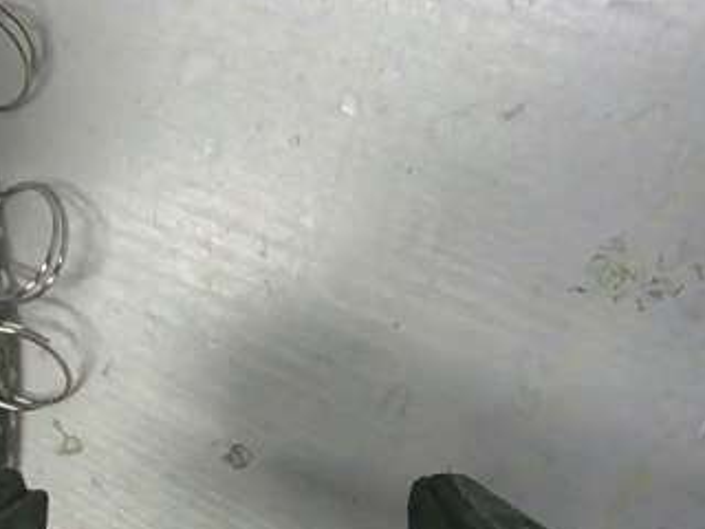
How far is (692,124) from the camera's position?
0.479ft

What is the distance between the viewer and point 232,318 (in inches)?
6.73

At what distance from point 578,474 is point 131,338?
0.273 ft

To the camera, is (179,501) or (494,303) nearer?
(494,303)

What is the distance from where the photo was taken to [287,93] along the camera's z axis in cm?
16.1

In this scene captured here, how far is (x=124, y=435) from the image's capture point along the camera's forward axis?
182 mm

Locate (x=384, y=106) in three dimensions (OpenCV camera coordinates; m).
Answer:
(0.005, -0.025, 0.157)

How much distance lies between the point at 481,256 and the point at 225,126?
0.158 feet

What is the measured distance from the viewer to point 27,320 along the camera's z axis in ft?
0.601

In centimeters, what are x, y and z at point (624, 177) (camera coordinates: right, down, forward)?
(4.0, -1.2, 15.0)

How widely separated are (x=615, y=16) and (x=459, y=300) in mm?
48

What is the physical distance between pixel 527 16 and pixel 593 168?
2.4 centimetres

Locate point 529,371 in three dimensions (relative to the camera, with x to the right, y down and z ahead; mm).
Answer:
(28, 18, 158)

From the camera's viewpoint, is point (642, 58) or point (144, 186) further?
point (144, 186)

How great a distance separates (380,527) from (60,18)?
0.107 m

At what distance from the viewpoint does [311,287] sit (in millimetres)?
166

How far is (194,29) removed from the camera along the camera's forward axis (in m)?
0.163

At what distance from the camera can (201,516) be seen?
0.592 ft

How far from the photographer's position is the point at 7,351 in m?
0.186

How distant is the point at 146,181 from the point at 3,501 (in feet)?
0.222

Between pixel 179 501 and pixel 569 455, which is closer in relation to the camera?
pixel 569 455
